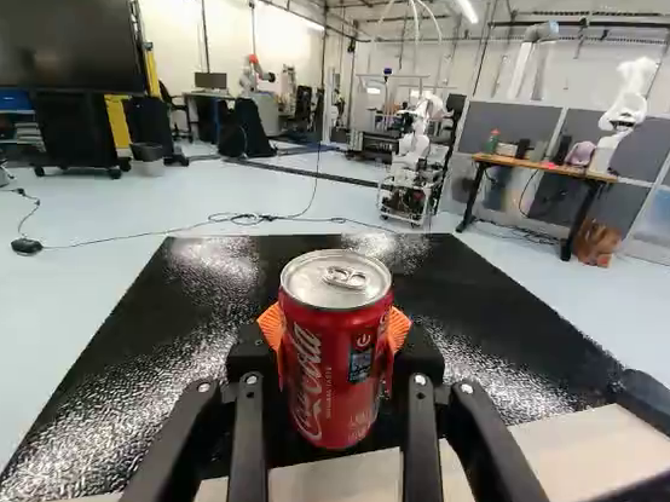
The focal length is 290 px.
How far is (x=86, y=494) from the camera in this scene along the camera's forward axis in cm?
14.8

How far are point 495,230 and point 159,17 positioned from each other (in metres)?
6.25

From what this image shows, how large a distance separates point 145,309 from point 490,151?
3165mm

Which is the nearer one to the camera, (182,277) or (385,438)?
(385,438)

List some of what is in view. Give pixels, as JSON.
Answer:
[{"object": "can", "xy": [334, 398]}]

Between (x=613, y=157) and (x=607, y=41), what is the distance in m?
4.86

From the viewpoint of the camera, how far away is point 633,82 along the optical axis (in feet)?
5.91

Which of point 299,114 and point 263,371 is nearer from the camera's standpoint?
point 263,371

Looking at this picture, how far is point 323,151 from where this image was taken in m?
6.49

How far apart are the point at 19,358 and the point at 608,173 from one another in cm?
378.8

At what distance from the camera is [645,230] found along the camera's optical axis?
8.286 feet

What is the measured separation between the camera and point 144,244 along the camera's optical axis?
6.802 ft

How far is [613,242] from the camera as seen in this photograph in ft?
7.67

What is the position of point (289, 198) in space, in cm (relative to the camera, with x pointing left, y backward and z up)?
(52.1, -335.1, 58.6)

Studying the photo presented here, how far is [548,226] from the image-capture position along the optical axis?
113.17 inches

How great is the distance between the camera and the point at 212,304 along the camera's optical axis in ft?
0.99

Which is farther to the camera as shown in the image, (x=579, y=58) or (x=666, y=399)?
(x=579, y=58)

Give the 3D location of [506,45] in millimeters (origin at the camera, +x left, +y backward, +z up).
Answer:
(-3513, -5970, 4219)
